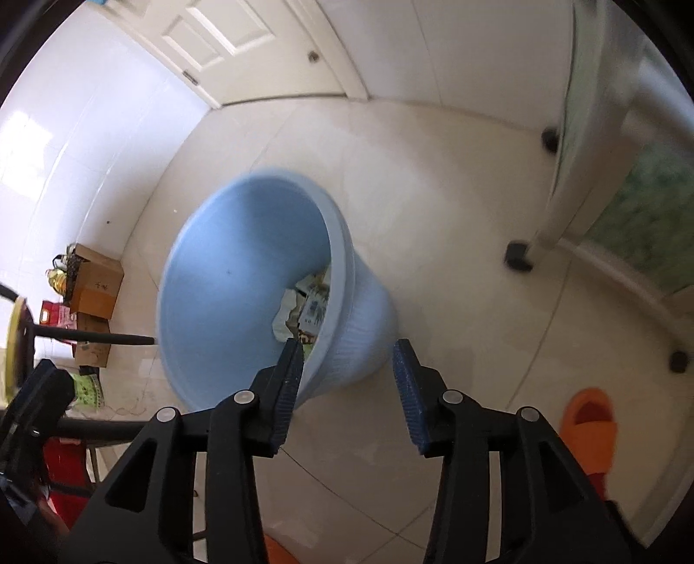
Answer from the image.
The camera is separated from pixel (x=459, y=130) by 41.2 cm.
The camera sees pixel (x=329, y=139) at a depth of 53.7 cm.
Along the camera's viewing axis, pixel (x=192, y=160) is 85.0 cm out.
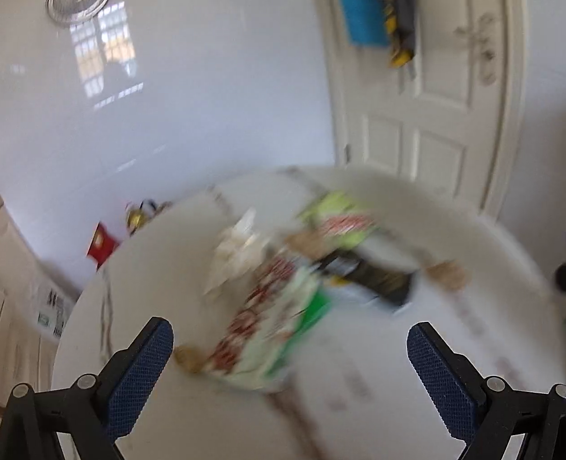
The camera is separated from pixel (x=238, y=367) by 20.1 cm.
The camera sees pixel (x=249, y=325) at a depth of 22.8 cm.
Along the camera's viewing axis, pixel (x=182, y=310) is 25.9 cm out.
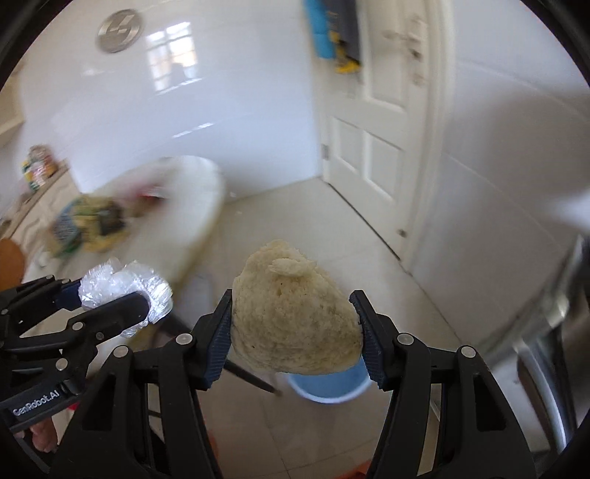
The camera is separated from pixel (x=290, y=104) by 115.9 cm.
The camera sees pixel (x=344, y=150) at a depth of 111.0 cm.
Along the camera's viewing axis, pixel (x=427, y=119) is 52.4 cm out.
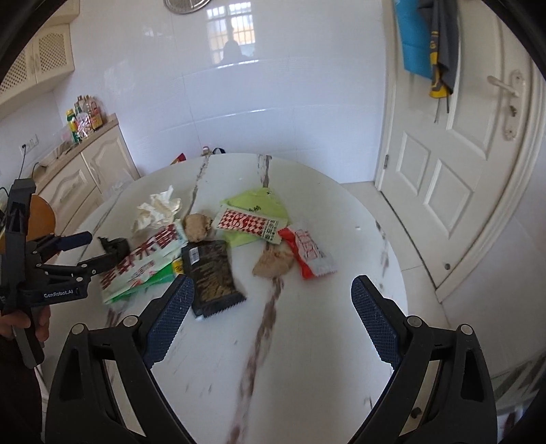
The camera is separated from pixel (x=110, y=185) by 91.3 cm.
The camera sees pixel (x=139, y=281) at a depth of 17.9 cm.
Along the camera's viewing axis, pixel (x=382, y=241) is 19.9 cm out.
